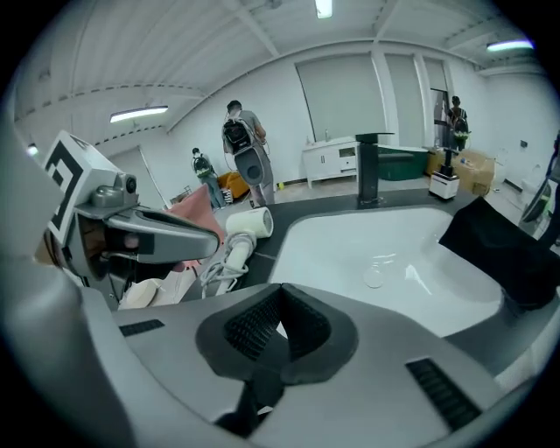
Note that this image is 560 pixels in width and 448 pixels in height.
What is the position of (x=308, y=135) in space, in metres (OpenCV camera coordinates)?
(0.574, -1.748, 2.494)

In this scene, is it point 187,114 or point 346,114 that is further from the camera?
point 187,114

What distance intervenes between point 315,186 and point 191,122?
3.796m

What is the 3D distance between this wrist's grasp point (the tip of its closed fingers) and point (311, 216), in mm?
274

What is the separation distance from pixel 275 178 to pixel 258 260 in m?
3.080

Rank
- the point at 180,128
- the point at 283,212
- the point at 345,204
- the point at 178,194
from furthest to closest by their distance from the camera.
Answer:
the point at 178,194 > the point at 180,128 > the point at 283,212 > the point at 345,204

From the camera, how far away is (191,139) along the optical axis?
10.018ft

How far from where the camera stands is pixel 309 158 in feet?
7.427

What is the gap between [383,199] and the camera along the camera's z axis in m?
0.316

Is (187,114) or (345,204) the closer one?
(345,204)

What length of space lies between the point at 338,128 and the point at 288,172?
1.466 m

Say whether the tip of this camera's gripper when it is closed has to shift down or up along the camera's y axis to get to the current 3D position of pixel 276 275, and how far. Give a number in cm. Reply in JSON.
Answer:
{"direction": "down", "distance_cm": 5.1}

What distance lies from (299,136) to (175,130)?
3791 millimetres

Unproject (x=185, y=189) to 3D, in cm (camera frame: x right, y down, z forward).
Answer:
(-325.5, -98.1, 388.0)

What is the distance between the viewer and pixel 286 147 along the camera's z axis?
2.729m

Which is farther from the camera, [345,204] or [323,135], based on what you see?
[323,135]

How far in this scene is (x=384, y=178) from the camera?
203.5cm

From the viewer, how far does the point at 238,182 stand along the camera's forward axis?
2962 mm

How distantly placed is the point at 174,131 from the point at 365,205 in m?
5.146

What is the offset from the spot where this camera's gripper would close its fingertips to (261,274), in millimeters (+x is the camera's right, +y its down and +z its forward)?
(-30, 52, 130)

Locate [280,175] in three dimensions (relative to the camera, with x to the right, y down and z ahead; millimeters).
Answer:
(-15, -1029, 3091)

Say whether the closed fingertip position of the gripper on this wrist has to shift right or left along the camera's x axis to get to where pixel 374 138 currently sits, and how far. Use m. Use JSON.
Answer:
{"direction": "right", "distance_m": 0.229}

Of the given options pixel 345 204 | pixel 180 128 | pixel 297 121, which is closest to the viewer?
pixel 345 204

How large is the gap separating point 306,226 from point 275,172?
2.975m

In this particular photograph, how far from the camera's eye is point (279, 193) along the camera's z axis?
2.791 metres

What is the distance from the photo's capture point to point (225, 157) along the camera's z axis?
315.3 cm

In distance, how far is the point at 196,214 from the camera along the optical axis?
992mm
